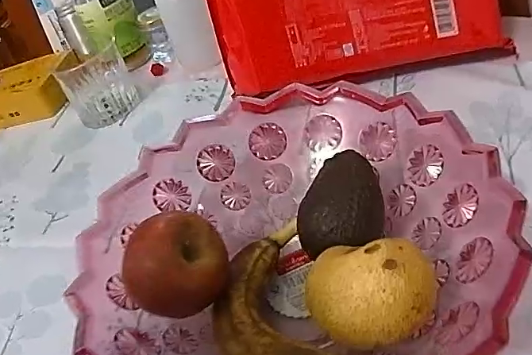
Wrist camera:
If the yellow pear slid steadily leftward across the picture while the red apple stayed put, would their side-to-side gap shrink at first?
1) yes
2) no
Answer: 1
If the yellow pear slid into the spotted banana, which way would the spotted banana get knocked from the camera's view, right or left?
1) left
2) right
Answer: 1
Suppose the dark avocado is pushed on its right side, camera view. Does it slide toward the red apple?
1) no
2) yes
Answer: 2
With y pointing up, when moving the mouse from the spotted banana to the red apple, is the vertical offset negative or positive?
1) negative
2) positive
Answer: 2
